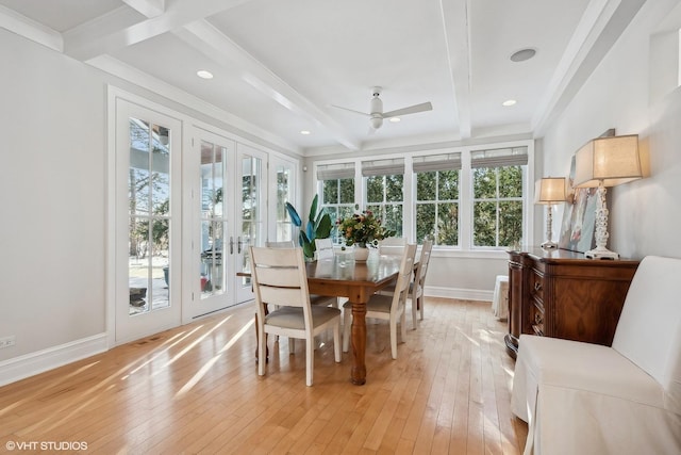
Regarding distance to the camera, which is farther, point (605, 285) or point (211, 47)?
point (211, 47)

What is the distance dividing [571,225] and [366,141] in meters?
3.63

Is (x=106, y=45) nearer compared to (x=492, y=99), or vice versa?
(x=106, y=45)

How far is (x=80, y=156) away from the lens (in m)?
2.79

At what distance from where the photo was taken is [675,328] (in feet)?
4.28

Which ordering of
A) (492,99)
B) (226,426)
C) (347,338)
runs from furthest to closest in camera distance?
(492,99), (347,338), (226,426)

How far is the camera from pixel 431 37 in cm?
266

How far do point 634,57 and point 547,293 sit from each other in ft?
5.53

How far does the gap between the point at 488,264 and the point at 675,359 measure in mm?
3874

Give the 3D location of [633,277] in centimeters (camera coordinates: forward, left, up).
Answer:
(178, -163, -28)

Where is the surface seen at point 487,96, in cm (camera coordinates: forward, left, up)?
(383, -177, 157)

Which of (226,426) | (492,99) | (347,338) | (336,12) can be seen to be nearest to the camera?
(226,426)

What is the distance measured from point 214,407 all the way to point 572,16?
145 inches

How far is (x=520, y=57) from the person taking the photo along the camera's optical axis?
9.61 ft

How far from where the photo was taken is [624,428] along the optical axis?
4.45ft

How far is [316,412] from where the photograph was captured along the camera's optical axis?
1.95 m

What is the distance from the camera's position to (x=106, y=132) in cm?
299

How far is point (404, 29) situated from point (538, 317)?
2.43m

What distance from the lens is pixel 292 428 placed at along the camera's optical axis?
1788 millimetres

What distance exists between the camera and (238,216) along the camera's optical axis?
4.59 meters

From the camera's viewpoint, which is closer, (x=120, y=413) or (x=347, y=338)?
(x=120, y=413)

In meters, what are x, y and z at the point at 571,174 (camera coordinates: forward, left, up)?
(3.12, -2.26, 0.52)

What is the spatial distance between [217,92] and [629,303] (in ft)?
13.4
